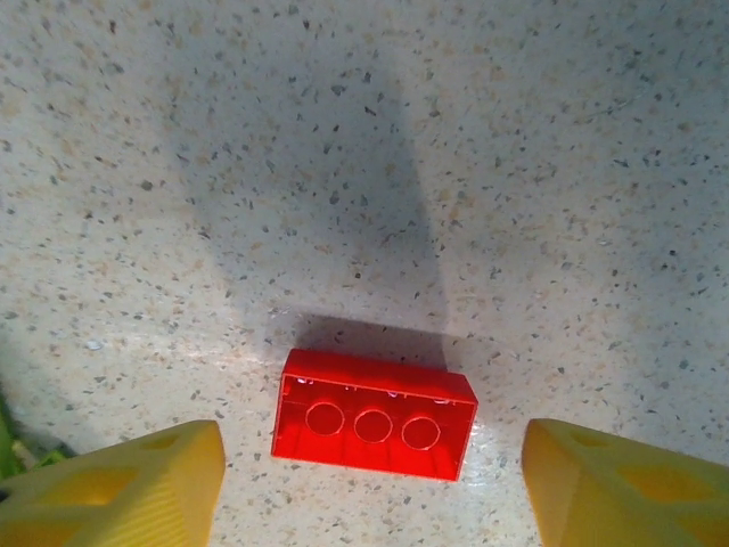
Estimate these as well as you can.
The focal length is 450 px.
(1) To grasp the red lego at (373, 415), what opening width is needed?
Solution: 36 millimetres
